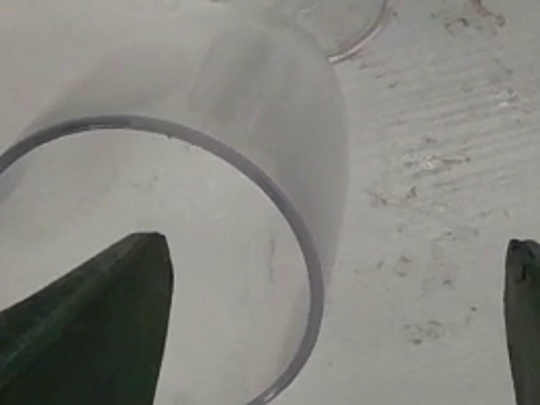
distance from camera to the surface at (125, 226)?
368 mm
Work out how far the surface at (68, 174) is from the camera's viewpoint.
362 mm
Is distance camera to the surface at (510, 138) smaller than 660 mm?
yes
From where this photo was taken, how far away is the surface at (205, 160)?
354 mm
Does the surface at (467, 358) fall at a range of less than 190 mm from the camera?
no
Say the depth of the surface at (363, 164).
345 mm
Measure how far the surface at (455, 244) and the surface at (68, 174) are from each other.
157 mm
What depth would a depth sensor at the camera report for the surface at (455, 244)?
354 mm
